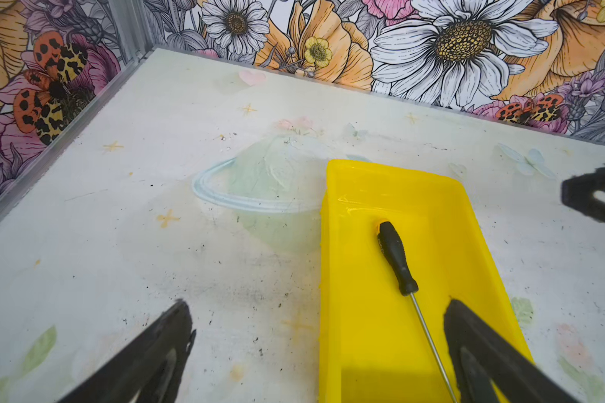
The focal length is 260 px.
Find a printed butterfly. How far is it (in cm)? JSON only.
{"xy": [38, 104], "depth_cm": 35.5}
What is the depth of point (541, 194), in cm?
47.4
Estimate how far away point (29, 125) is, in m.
0.347
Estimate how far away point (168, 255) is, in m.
0.280
